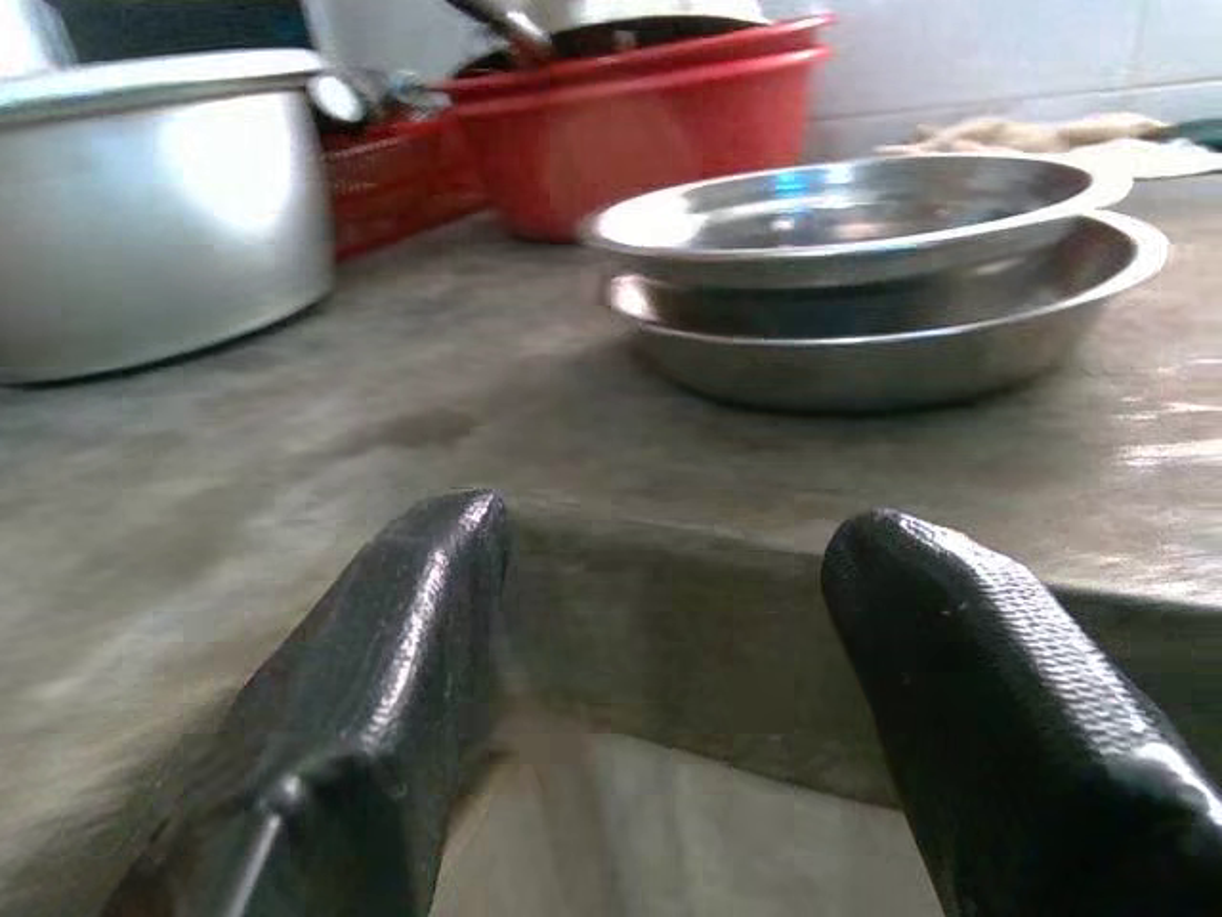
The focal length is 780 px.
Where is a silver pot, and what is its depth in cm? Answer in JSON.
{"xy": [167, 220], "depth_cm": 34.3}
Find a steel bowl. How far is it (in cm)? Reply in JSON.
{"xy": [863, 220], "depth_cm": 29.4}
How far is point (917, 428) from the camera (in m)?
0.208
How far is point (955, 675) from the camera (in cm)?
7.0
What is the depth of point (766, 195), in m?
0.307
